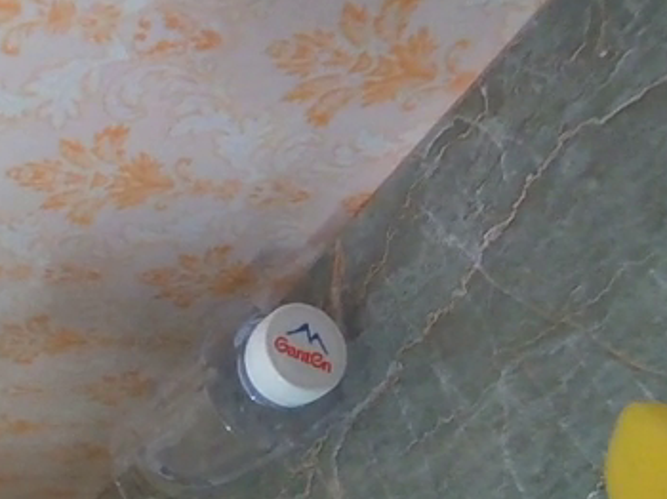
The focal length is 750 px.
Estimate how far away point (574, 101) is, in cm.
18.8
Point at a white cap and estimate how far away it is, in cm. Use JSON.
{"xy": [296, 345], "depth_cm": 24.8}
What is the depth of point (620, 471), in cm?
9.2
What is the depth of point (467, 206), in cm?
22.2
